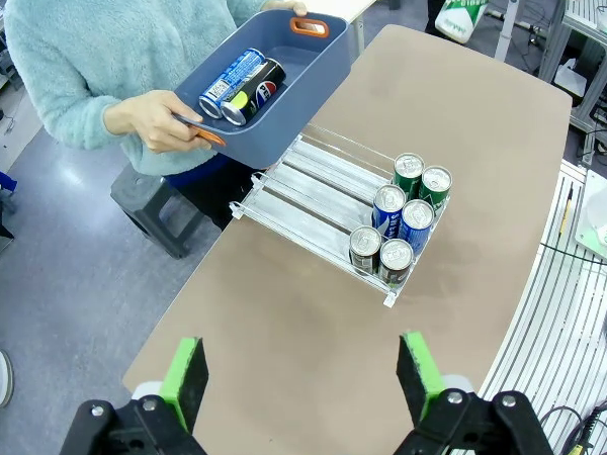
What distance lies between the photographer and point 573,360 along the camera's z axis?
2.091 ft

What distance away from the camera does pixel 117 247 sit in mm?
1864

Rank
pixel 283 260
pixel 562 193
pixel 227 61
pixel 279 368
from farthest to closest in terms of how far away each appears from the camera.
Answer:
pixel 562 193 → pixel 283 260 → pixel 279 368 → pixel 227 61

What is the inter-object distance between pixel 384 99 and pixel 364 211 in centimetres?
31.6

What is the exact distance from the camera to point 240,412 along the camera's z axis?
60.1cm

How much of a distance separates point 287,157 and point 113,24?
1.524 ft

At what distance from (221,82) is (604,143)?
2115 mm

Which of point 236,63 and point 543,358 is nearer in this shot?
point 236,63

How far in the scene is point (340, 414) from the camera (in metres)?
0.576

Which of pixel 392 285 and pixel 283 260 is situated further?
pixel 283 260

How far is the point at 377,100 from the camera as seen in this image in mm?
841

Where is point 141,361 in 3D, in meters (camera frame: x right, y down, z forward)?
(-0.335, 0.277, 0.665)

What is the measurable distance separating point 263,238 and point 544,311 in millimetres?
666

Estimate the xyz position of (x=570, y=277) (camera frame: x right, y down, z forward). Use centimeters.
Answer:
(65.2, 12.2, 71.6)

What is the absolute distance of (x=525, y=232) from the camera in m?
0.654

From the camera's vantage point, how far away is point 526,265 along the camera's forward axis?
62.7 centimetres

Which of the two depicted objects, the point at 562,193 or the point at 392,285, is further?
the point at 562,193

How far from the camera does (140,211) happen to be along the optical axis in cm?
142.3

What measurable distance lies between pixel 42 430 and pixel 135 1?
2.159 m

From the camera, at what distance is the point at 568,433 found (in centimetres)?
57.0

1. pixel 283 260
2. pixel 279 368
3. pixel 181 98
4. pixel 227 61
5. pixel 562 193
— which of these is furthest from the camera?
pixel 562 193

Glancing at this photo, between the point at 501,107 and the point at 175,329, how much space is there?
0.914 meters

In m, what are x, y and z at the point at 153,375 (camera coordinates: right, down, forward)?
(-0.304, 0.299, 0.650)
